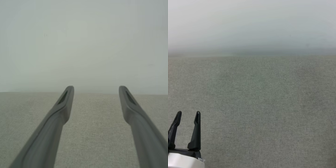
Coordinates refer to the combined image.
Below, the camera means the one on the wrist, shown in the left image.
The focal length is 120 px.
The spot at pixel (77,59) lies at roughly 64.5 cm from the camera.
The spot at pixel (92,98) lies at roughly 46.0 cm from the camera.
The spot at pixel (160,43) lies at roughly 50.2 cm from the camera.
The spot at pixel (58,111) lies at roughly 8.4 cm from the camera.
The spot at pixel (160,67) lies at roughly 54.8 cm from the camera.
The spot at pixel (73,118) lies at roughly 35.6 cm from the camera.
